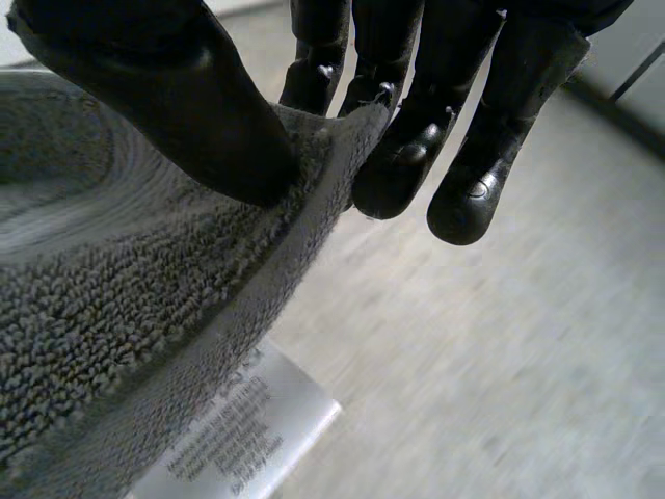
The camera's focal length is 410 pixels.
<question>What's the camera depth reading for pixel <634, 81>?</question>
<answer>100 cm</answer>
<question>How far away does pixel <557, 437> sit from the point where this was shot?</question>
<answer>62 cm</answer>
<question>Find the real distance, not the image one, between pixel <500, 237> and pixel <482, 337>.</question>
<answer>22 cm</answer>
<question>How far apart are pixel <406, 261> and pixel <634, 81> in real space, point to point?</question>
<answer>80 cm</answer>
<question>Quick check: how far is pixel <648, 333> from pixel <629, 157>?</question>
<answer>48 cm</answer>
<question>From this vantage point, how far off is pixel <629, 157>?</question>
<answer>100 cm</answer>
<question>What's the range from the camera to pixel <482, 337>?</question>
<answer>68 cm</answer>
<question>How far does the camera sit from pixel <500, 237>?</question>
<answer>80 cm</answer>
